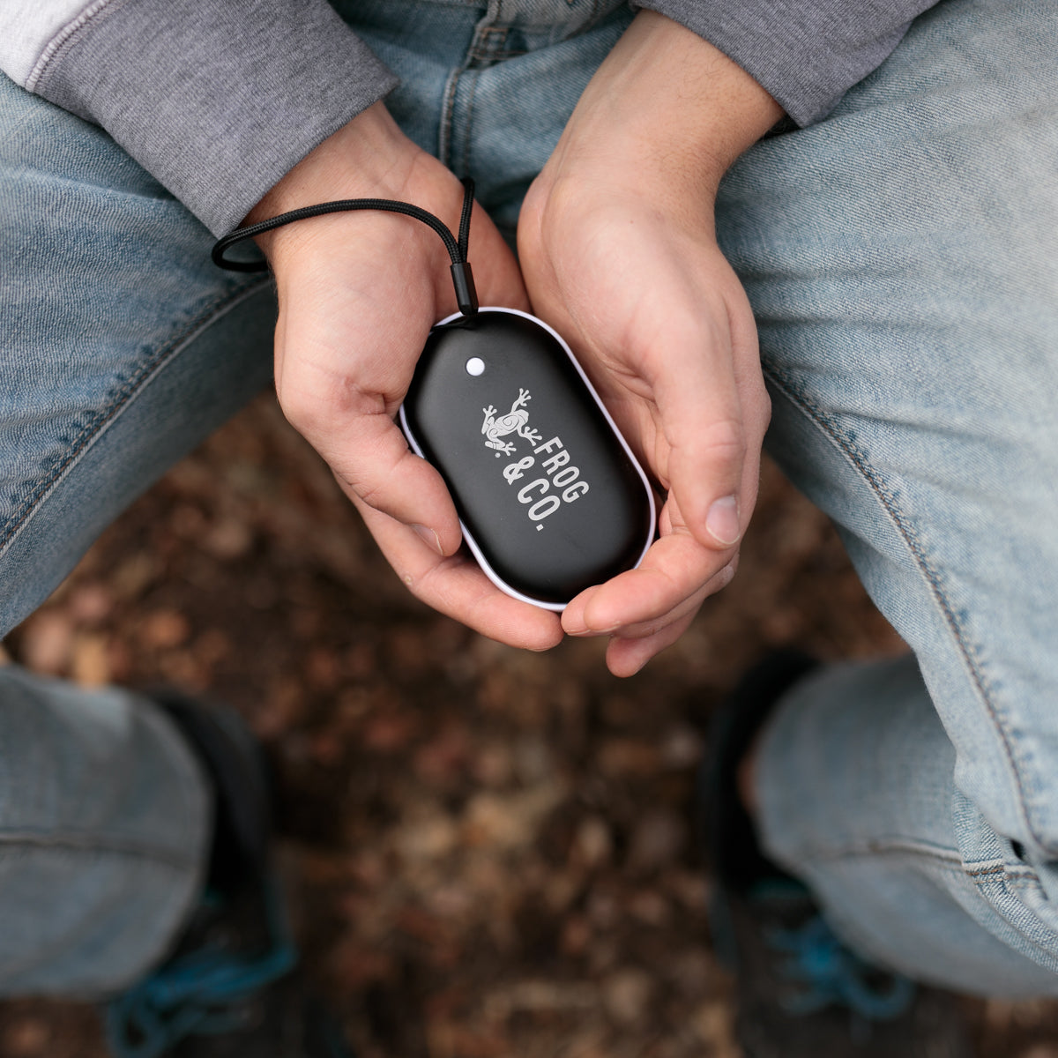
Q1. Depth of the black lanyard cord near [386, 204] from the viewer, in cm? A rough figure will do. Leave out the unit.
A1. 36

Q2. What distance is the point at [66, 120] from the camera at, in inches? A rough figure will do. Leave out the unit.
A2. 14

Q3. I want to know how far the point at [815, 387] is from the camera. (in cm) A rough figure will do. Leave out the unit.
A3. 37

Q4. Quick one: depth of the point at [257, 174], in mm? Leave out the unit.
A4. 354

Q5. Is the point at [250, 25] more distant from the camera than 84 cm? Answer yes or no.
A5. No.

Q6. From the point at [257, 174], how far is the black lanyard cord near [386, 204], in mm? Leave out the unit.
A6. 38

